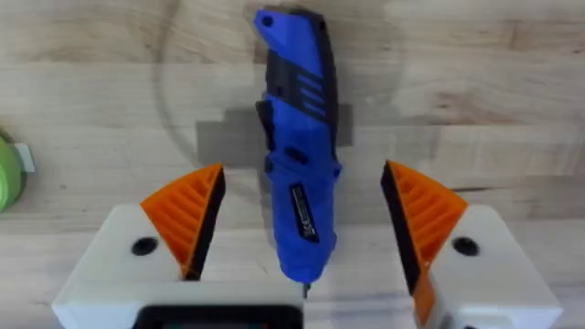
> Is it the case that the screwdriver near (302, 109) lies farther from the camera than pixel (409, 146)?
no
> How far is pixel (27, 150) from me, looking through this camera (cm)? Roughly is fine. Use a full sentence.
Pixel (27, 150) has a depth from the camera of 25 cm.
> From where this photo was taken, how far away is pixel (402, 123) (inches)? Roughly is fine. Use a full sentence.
Looking through the camera, pixel (402, 123) is about 10 in away.
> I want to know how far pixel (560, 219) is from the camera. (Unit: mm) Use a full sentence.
Pixel (560, 219) appears at a camera distance of 309 mm.
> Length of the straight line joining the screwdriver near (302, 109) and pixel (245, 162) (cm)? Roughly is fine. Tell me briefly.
Straight-line distance, the screwdriver near (302, 109) to pixel (245, 162): 8 cm.
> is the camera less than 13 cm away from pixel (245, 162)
no
